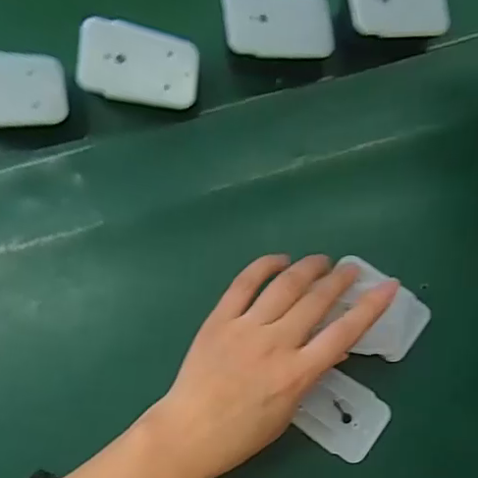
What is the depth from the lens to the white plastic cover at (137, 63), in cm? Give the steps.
Edge pixels: (77, 54), (199, 73)
Physical size parallel to the image plane: about 7.5 cm
Size in pixels = sqrt((199 - 77)^2 + (73 - 54)^2) = 123 px
Focal length: about 550 px
Distance from the camera = focal length * physical size / size in pixels = 550 * 7.5 / 123 = 33.5 cm
